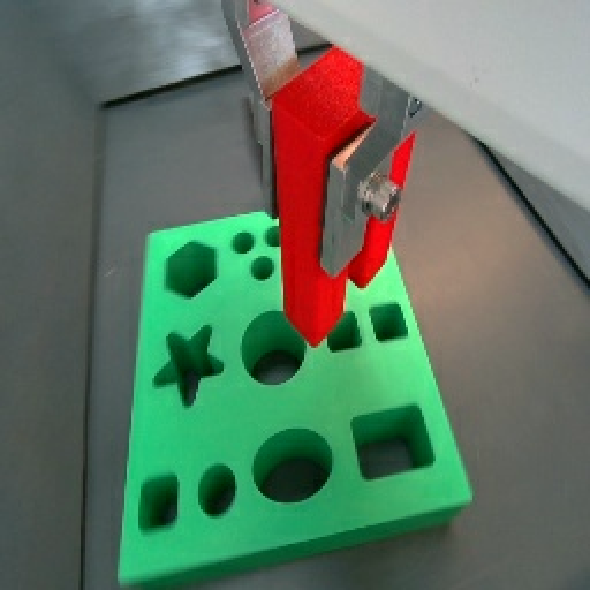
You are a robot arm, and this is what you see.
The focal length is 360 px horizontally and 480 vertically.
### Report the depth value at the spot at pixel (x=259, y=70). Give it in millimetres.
117 mm

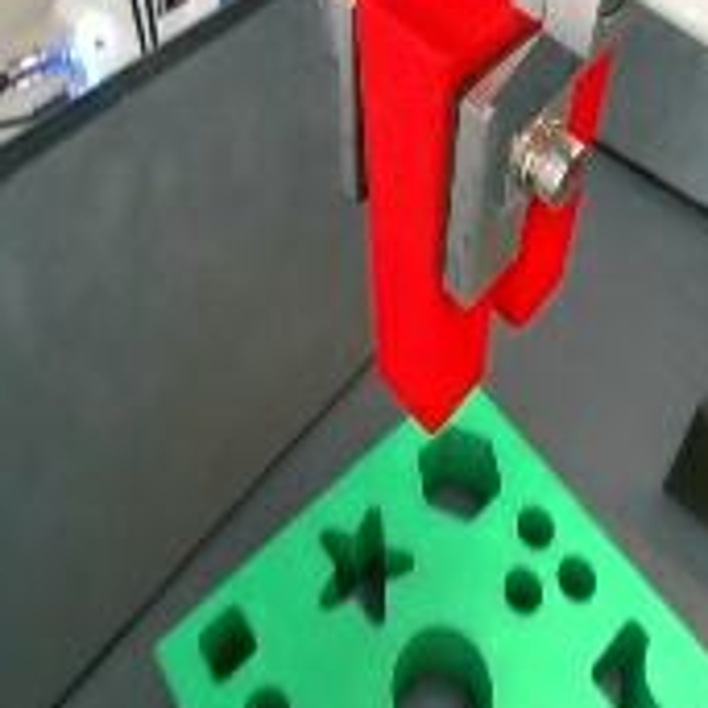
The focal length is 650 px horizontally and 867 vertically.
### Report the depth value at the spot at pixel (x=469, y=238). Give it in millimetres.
131 mm

